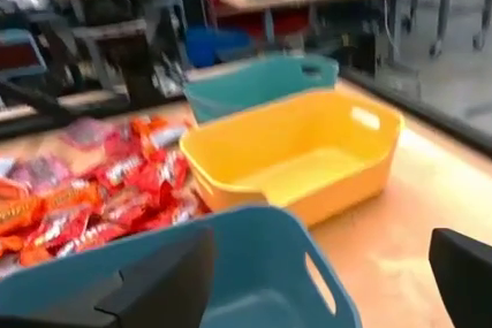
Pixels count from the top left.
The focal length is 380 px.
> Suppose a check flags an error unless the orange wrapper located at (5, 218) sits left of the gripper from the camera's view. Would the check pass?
yes
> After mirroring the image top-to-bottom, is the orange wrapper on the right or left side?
left
